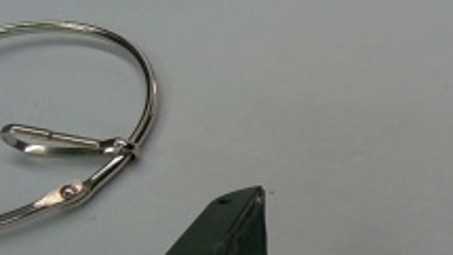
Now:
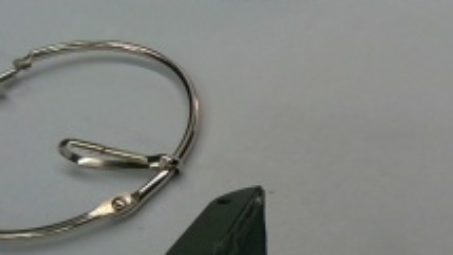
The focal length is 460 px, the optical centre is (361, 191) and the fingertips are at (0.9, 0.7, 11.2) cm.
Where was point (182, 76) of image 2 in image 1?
[140, 58]
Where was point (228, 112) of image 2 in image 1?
[189, 94]
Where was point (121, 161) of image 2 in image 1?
[71, 147]
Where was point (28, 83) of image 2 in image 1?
out of view
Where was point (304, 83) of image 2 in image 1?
[271, 63]
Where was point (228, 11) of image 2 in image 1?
out of view
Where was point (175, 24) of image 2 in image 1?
[132, 3]
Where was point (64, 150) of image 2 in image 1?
[7, 137]
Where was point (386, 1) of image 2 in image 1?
out of view
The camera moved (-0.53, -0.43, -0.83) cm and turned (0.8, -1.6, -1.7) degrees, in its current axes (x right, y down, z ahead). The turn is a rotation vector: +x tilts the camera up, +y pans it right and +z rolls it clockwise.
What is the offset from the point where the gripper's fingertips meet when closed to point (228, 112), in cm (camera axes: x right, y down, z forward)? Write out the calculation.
Same point in image 1: (189, 94)
Lens distortion: small
With the camera's turn undone = (189, 94) rotated by (-0.8, 1.6, 1.7) degrees = (207, 97)
Shift in x = 207 - 228 = -21 px
Pixels from centre = 207 - 361 = -154 px
Depth = (focal length * move right - pixels from centre * move ahead) / shift = (460 * (-0.53) - (-154) * (-0.83)) / (-21) = (-243.8 - 127.82) / (-21) = -371.62 / (-21) = 17.7 cm
Right of the camera = (x - centre x) * depth / focal length = (228 - 361) * 17.7 / 460 = -5.1 cm
Down from the camera = (y - centre y) * depth / focal length = (112 - 191) * 17.7 / 460 = -3.0 cm
From the fingertips = (right, down, depth) - fingertips = (-5.1, -3.0, 17.7) - (0.9, 0.7, 11.2) = (-6.0, -3.7, 6.5) cm
Between the fingers? no
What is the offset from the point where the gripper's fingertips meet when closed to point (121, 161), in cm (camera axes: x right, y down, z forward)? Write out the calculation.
Same point in image 1: (71, 147)
Lens distortion: small
With the camera's turn undone = (71, 147) rotated by (-0.8, 1.6, 1.7) degrees = (90, 146)
Shift in x = 90 - 121 = -31 px
Pixels from centre = 90 - 361 = -271 px
Depth = (focal length * move right - pixels from centre * move ahead) / shift = (460 * (-0.53) - (-271) * (-0.83)) / (-31) = (-243.8 - 224.93) / (-31) = -468.73 / (-31) = 15.1 cm
Right of the camera = (x - centre x) * depth / focal length = (121 - 361) * 15.1 / 460 = -7.9 cm
Down from the camera = (y - centre y) * depth / focal length = (161 - 191) * 15.1 / 460 = -1.0 cm
From the fingertips = (right, down, depth) - fingertips = (-7.9, -1.0, 15.1) - (0.9, 0.7, 11.2) = (-8.8, -1.7, 3.9) cm
Between the fingers? no
